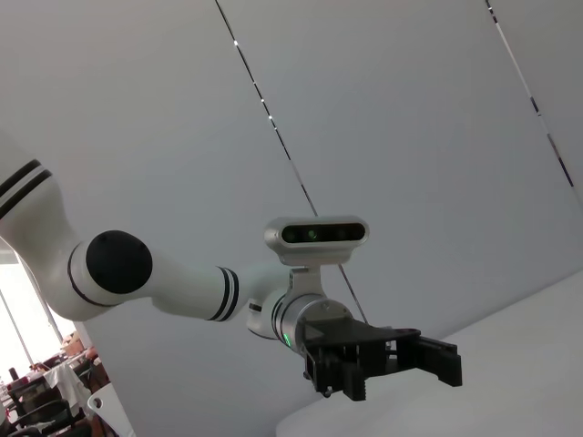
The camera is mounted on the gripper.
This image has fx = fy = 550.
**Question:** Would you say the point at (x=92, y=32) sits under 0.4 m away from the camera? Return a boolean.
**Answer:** false

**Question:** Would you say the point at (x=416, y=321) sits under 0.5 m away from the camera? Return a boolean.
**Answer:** false

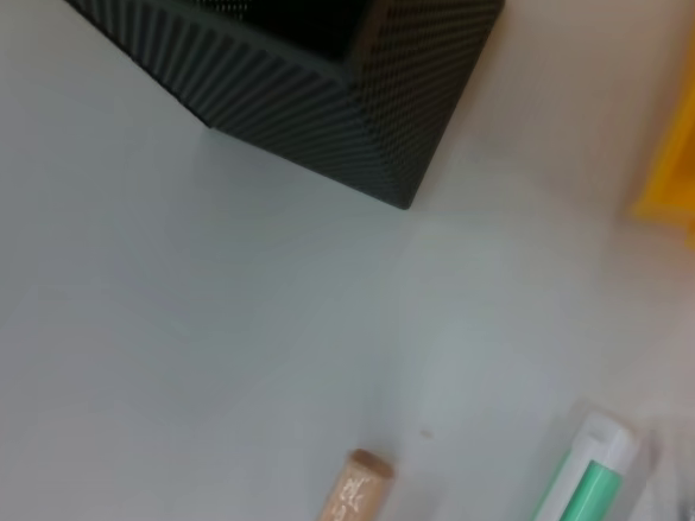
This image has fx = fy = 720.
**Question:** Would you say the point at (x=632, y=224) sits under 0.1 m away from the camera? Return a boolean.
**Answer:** false

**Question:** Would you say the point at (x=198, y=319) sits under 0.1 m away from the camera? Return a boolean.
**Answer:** false

